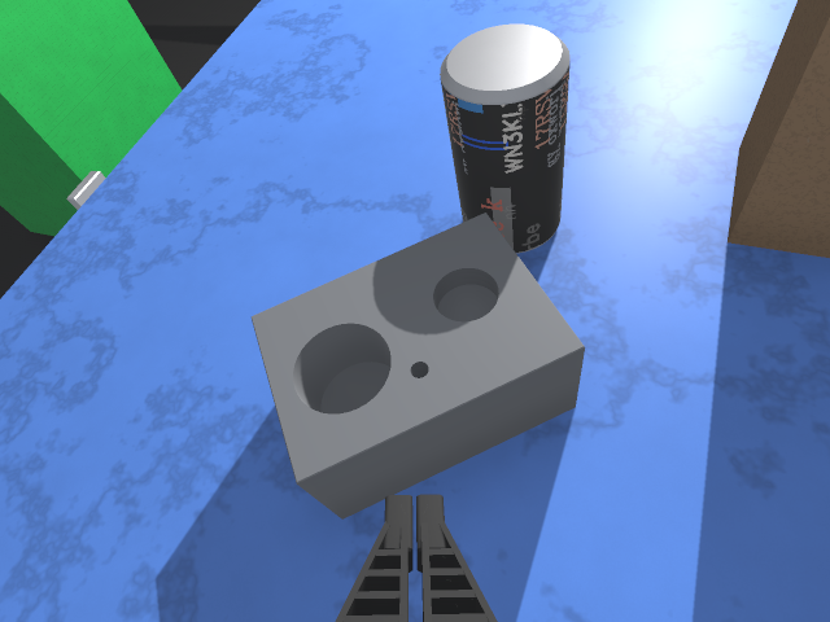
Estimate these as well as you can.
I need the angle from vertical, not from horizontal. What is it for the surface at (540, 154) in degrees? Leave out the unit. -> 0
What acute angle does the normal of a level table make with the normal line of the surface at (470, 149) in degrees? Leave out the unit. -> 90
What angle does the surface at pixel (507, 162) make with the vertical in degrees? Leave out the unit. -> 0
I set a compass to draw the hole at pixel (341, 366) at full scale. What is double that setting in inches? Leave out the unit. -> 1.9
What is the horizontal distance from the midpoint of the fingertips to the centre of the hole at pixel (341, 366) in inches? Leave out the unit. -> 3.9
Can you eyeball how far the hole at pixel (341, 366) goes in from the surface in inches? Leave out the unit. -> 1.6
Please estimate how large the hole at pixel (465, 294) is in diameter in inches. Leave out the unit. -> 1.3
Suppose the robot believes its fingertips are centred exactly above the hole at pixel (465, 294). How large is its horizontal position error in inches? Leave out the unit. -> 4.7
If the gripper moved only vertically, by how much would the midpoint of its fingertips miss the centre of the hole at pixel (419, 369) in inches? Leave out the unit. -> 3.2
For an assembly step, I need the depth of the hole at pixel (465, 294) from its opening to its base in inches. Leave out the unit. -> 0.6
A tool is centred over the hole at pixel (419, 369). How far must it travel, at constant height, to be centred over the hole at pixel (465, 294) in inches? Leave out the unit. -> 1.8
